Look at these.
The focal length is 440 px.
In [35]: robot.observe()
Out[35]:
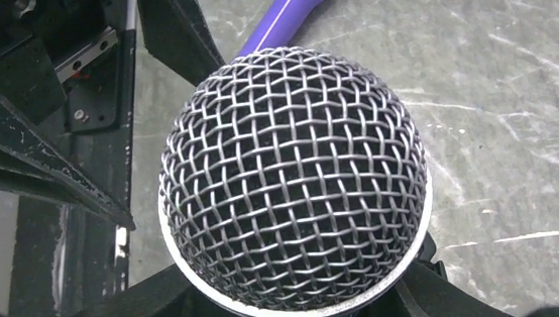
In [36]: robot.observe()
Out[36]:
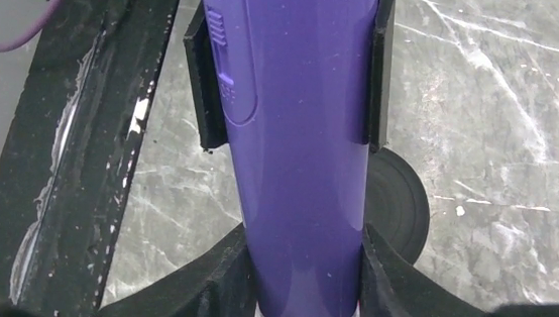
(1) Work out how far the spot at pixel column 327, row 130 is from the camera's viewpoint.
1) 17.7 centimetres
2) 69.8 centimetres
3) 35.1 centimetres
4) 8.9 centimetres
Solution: 4
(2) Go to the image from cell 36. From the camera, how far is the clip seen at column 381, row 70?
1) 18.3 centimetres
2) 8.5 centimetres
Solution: 2
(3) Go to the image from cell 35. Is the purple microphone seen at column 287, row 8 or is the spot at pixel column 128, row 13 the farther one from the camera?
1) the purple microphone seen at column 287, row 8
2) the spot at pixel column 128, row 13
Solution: 2
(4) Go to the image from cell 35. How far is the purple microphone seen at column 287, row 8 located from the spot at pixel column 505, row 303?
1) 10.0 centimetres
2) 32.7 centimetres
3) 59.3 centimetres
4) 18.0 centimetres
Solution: 2
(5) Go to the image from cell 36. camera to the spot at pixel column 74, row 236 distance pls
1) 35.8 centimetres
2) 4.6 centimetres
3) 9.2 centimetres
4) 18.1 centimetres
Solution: 1
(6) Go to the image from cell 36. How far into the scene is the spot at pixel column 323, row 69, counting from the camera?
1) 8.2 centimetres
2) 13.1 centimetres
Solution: 1
